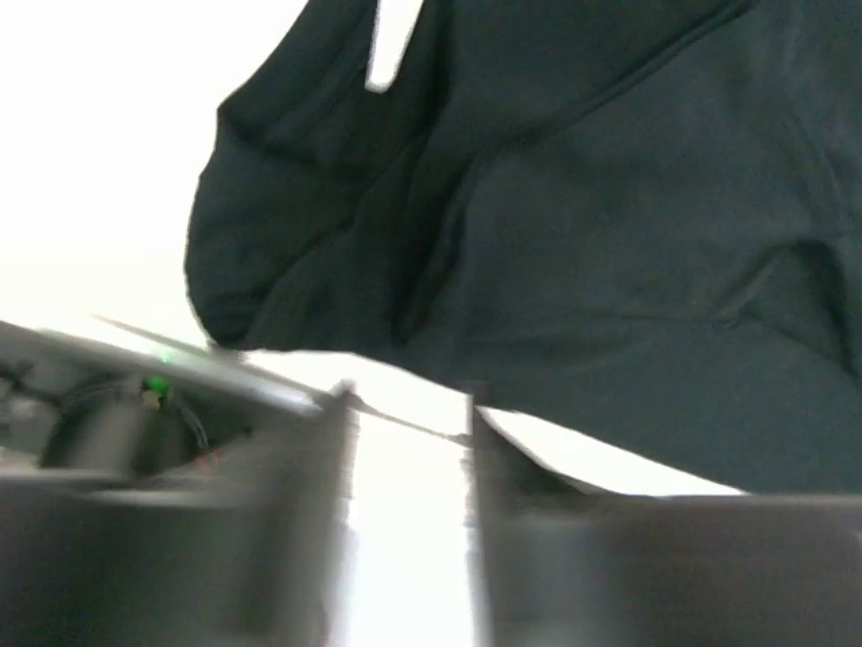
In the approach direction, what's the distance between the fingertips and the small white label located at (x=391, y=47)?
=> The small white label located at (x=391, y=47): 12.4 cm.
